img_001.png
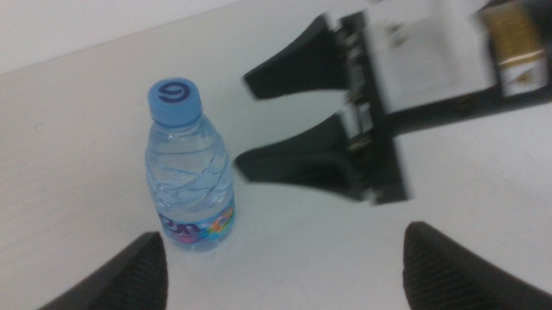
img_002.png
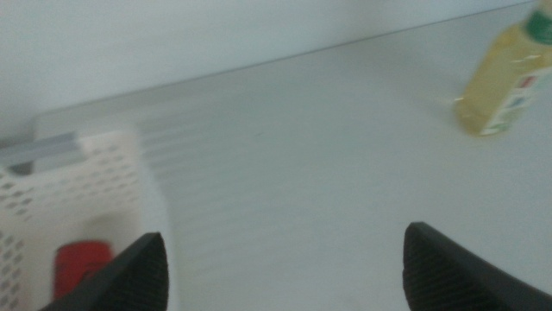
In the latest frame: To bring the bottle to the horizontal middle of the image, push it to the left.
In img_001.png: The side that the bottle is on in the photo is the left.
